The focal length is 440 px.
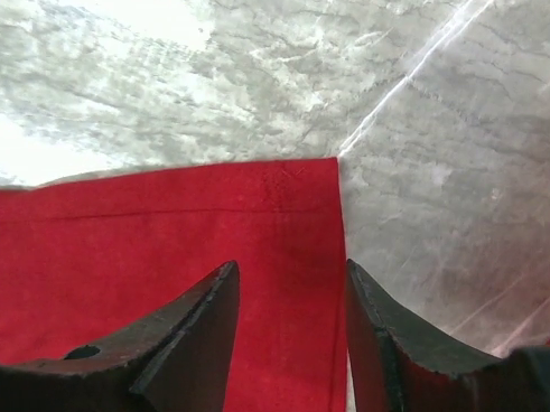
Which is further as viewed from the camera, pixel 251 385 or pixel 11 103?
pixel 251 385

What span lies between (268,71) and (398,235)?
0.267ft

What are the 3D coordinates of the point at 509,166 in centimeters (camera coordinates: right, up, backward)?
(9.1, 1.6, -16.5)

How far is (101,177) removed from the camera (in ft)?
0.57

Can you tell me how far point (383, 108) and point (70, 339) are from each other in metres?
0.16

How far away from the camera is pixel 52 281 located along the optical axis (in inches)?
7.23

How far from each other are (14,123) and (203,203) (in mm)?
74

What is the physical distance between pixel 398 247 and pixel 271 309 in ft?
0.20

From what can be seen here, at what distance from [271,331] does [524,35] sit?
15.2cm

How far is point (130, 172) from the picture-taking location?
17.2 cm

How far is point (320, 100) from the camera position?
0.527 feet

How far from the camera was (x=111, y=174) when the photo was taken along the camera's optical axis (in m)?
0.17

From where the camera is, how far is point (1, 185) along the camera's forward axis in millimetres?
175

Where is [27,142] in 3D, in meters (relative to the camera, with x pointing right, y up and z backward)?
(-0.092, 0.023, -0.169)

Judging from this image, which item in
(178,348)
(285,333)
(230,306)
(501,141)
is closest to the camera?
(178,348)

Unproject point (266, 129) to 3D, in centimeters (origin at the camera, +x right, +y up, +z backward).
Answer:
(-0.3, 2.8, -16.5)

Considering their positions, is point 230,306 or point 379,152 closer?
point 230,306

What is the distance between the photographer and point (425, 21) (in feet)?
0.49

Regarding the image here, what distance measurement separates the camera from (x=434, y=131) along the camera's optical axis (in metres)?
0.16

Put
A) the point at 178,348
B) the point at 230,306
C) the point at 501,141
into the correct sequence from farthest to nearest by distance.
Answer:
1. the point at 501,141
2. the point at 230,306
3. the point at 178,348

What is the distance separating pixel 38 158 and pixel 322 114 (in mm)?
107

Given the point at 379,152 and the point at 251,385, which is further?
the point at 251,385

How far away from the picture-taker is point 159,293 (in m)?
0.18
